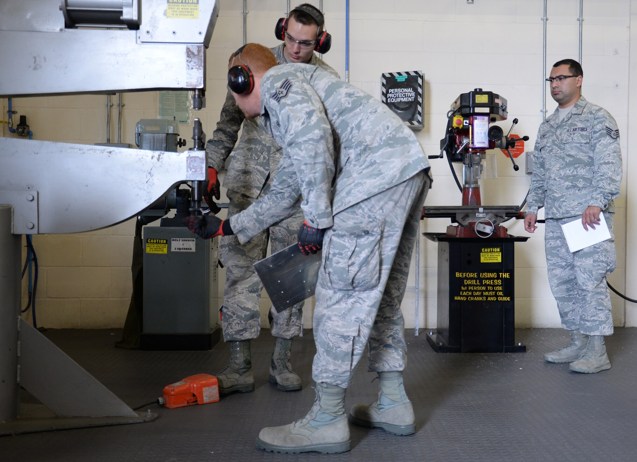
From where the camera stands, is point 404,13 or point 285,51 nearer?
point 285,51

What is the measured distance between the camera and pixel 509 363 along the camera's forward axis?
276cm

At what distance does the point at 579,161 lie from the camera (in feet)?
9.18

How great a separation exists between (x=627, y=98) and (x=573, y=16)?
697 millimetres

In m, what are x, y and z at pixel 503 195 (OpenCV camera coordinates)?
(1.33, -0.26, 3.76)

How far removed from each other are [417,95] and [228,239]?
1.97 m

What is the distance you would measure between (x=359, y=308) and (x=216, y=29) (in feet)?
8.99

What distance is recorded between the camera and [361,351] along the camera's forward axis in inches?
62.1

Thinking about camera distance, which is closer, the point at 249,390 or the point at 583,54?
the point at 249,390

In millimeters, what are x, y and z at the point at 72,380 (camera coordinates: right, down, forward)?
(-837, 506, 1774)

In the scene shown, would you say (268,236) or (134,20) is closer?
(134,20)

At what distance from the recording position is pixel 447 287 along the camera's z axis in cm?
305

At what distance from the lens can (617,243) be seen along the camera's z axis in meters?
3.76

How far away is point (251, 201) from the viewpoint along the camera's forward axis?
7.34ft

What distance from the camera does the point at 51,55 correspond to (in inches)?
64.4

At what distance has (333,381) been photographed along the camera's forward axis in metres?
1.58

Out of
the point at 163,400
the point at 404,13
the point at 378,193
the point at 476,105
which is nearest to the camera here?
the point at 378,193

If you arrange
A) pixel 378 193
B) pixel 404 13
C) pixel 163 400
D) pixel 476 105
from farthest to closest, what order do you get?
pixel 404 13, pixel 476 105, pixel 163 400, pixel 378 193

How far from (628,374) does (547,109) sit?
1.95m

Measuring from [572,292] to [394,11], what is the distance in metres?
2.20

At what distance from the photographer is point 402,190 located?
5.11 feet

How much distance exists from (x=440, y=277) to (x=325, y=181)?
6.43 ft

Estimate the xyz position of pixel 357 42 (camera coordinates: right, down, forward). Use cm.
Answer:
(27, -131, 364)
